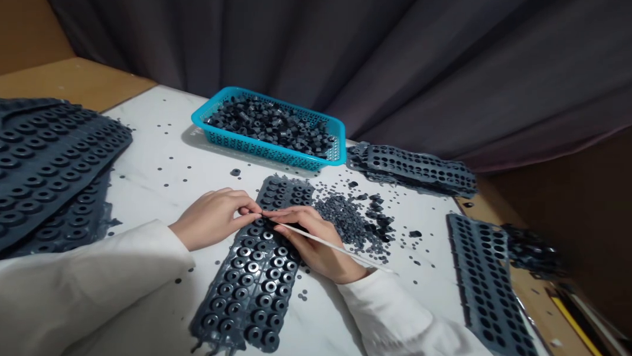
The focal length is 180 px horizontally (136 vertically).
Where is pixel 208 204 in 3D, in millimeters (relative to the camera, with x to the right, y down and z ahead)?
(-124, 41, 191)

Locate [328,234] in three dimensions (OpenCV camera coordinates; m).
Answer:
(0.013, 0.090, 0.229)

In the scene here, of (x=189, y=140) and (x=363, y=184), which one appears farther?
(x=363, y=184)

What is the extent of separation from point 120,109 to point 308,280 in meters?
0.49

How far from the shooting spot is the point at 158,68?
343 mm

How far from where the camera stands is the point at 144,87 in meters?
0.33

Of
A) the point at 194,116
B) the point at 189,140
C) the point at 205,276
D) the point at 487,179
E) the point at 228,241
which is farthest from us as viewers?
the point at 487,179

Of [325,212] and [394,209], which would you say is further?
[394,209]

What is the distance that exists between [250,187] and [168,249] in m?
0.17

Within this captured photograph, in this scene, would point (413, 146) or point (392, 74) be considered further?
point (413, 146)

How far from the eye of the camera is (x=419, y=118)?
19.65 inches

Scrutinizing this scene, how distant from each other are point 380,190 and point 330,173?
0.12 meters

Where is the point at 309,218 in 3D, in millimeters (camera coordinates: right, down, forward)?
(-9, 65, 224)

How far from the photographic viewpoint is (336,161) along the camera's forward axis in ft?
1.17

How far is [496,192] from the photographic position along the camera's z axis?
0.66 meters

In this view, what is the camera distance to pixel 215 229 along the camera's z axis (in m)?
0.18

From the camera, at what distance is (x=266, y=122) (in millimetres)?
351

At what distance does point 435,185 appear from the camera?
1.671ft

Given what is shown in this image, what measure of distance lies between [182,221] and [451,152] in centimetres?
65.5

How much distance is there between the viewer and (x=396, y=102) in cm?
45.2

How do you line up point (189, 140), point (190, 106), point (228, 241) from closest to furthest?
point (228, 241), point (189, 140), point (190, 106)

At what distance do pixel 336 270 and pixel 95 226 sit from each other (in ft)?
0.95

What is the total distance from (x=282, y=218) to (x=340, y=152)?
0.21 metres
